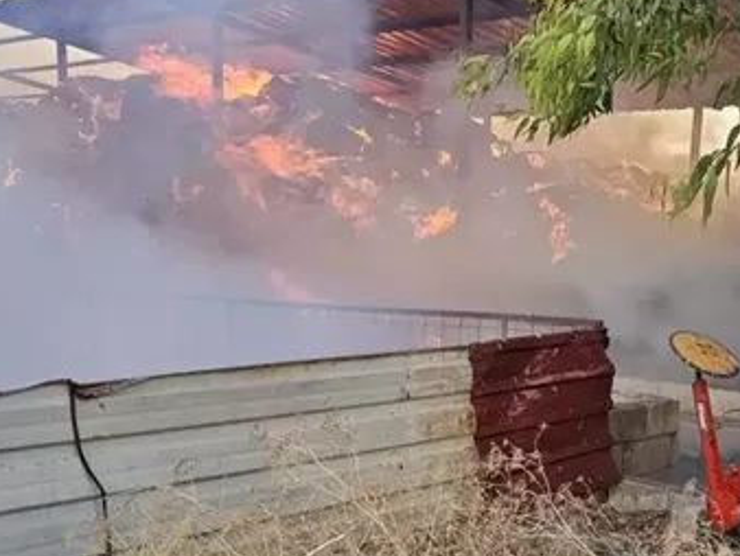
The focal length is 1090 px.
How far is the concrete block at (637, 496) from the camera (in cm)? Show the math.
Opposite edges: (610, 494), (672, 502)
Real size: about 36.8 cm
Apparent size = sqrt((672 - 610)^2 + (502 - 494)^2) = 63 px
Distance = focal length * real size / apparent size = 1090 * 36.8 / 63 = 636.7 cm
